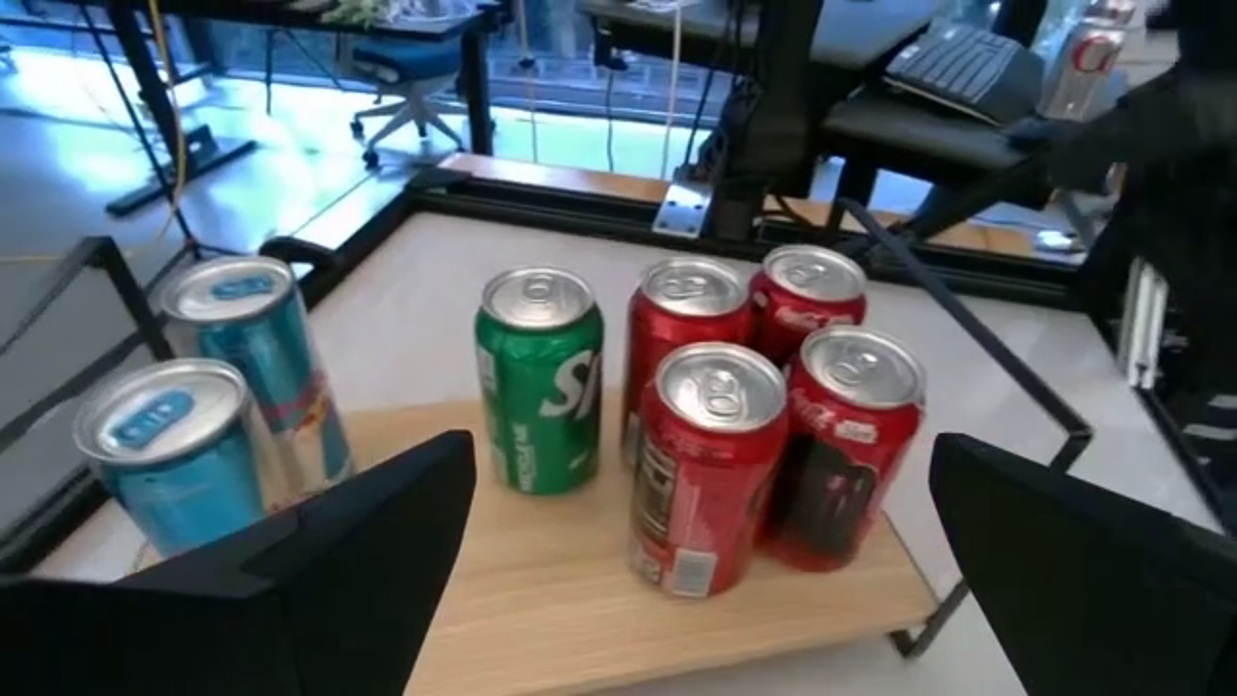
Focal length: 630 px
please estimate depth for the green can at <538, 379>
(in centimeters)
About 29.4 centimeters.
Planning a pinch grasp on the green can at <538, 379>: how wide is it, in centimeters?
About 5.9 centimeters.
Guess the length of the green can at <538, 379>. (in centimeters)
About 12.3 centimeters.
